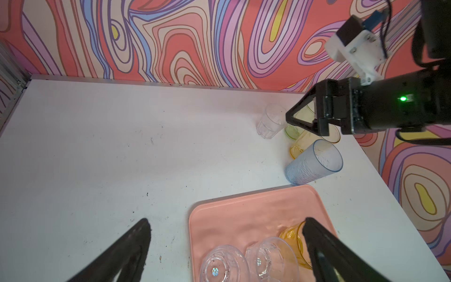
> Estimate the left/right move needed to align the gripper with the ribbed blue-grey plastic tumbler. Measure in inches. Answer in JSON. Count right as positive.
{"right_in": 8.4}
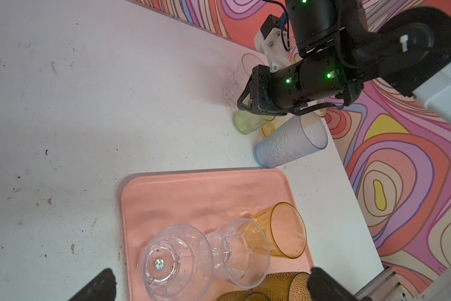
> Estimate the left/right move needed to align the gripper with the ribbed blue-grey plastic tumbler. Measure in inches. Answer in JSON. Positive means right.
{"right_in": 6.5}
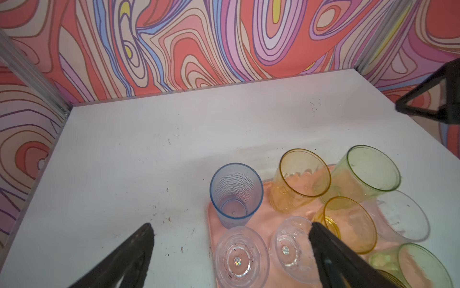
> Estimate the left/right move needed to align the gripper with the pink tray @ x=266, y=220. Measure in inches. Answer in JSON. Use signs: + is right.
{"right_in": 3.0}
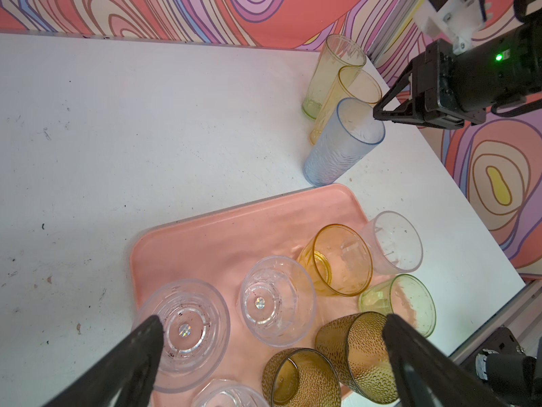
> Estimate the left/right move needed to align the gripper with the ribbed blue-grey plastic tumbler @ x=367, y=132. Measure in inches. Answer in JSON. Count right as positive.
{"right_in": 6.2}
